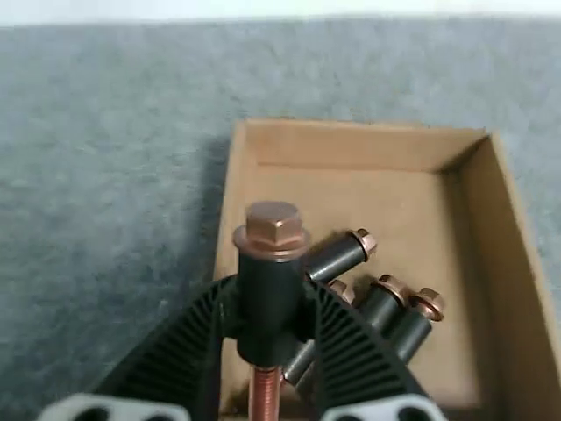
> the depth at the spot at pixel [336, 299]?
approximately 0.112m
> Need depth of the cardboard box located at [491, 288] from the camera.
approximately 0.230m
> Please determine how far apart the spot at pixel [347, 253] and the cardboard box located at [491, 288] are.
approximately 0.087m
> What's the depth to the spot at pixel [344, 379]?
approximately 0.083m
> Who is nearer to the camera, the spot at pixel [491, 267] or the spot at pixel [173, 168]?
the spot at pixel [491, 267]
